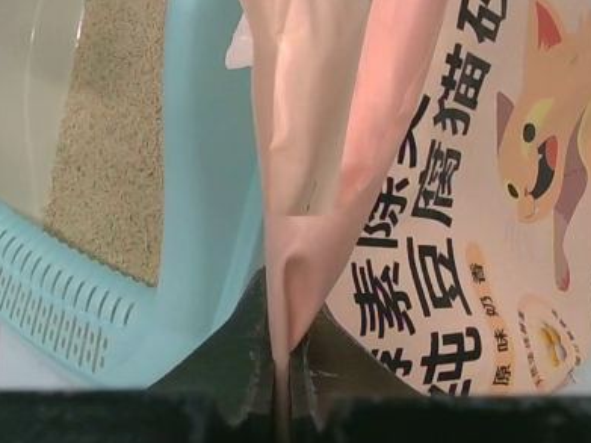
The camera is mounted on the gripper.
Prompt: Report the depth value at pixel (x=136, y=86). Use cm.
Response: 51.7 centimetres

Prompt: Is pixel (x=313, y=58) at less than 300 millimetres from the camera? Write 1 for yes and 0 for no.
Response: 1

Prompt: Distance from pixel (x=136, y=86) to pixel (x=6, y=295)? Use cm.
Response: 20.5 centimetres

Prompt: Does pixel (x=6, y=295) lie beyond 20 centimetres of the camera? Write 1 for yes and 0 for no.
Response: 1

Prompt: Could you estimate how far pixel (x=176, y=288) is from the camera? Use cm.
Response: 34.7 centimetres

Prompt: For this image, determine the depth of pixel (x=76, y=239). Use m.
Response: 0.564 metres

